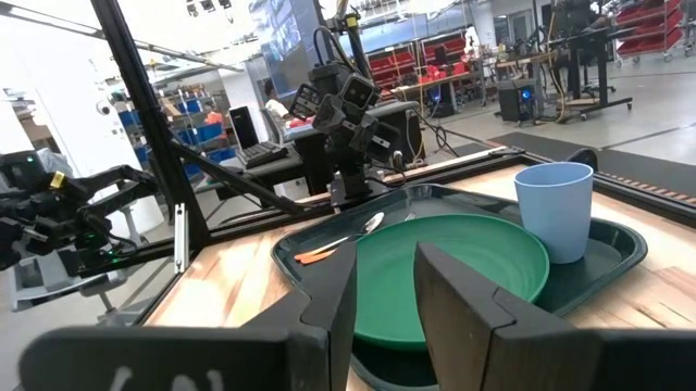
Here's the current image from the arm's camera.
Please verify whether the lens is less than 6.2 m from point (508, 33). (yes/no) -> Yes.
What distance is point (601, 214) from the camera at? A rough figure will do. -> About 0.5 m.
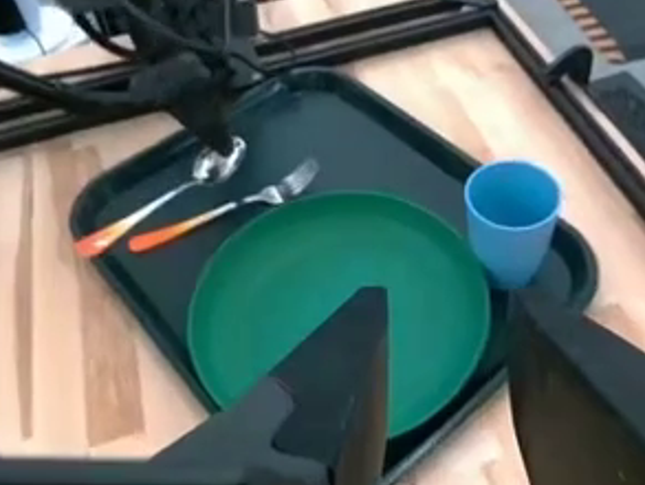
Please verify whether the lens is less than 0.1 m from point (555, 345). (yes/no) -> Yes.
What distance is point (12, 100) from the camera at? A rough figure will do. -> About 0.9 m.
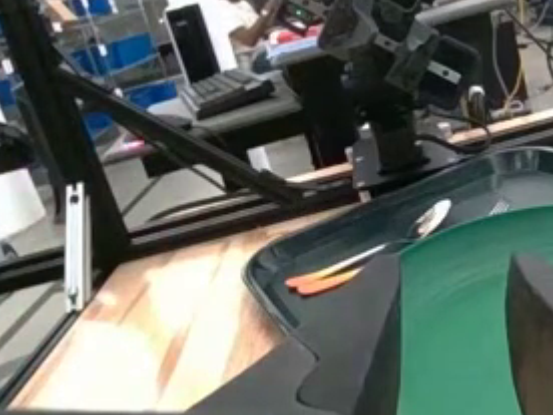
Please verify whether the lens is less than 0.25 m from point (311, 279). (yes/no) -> No.
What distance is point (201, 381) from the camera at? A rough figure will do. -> About 0.5 m.
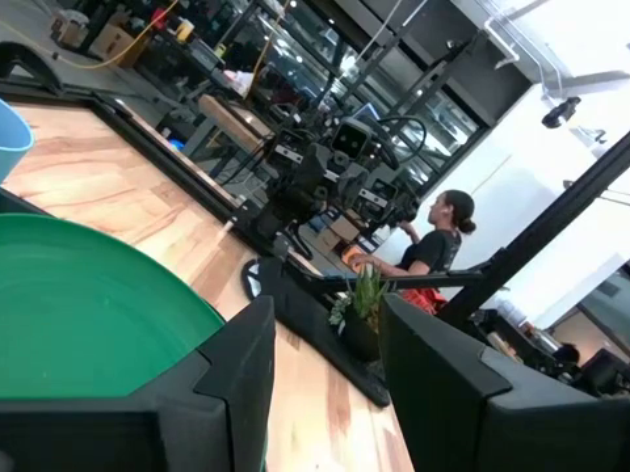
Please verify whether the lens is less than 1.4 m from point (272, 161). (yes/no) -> Yes.
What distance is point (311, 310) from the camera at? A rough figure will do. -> About 0.7 m.
